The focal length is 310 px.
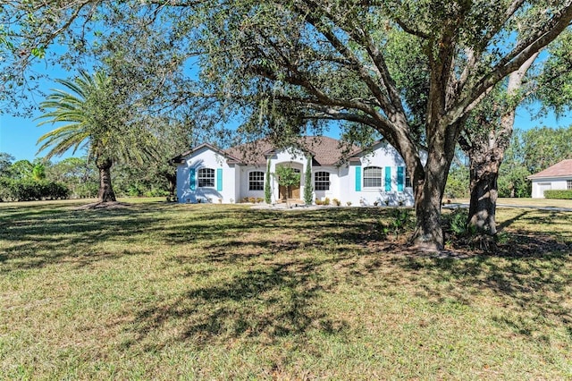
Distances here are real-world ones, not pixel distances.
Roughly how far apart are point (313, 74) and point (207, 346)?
20.8ft

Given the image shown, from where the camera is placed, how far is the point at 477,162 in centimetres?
866

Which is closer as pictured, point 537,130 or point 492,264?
point 492,264

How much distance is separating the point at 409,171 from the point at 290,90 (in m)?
3.66

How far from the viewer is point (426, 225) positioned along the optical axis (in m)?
7.50

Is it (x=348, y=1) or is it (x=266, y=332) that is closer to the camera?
(x=266, y=332)

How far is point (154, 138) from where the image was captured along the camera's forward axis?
7.93 meters

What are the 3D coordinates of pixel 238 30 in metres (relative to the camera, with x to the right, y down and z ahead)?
(-0.75, -2.52, 4.92)

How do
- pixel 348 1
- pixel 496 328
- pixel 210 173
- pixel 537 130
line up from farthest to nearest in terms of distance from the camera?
pixel 537 130
pixel 210 173
pixel 348 1
pixel 496 328

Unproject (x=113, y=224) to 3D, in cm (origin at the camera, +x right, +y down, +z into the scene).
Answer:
(-666, 129, 1202)

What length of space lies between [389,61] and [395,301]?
850 centimetres

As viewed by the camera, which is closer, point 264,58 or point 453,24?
point 453,24

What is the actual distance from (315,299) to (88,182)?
40902 millimetres

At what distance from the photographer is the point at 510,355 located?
9.73 feet

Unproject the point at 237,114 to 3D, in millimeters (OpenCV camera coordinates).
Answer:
(-1332, -2090, 8531)

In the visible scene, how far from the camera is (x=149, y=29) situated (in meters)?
6.00

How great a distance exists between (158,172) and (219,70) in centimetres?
2399

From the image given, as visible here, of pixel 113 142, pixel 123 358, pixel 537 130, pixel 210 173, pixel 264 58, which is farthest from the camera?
pixel 537 130

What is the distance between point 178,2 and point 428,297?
248 inches

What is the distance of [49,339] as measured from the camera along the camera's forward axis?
3236 mm

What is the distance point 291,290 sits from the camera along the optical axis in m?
4.65

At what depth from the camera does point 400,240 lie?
841 cm

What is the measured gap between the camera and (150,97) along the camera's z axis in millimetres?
6492
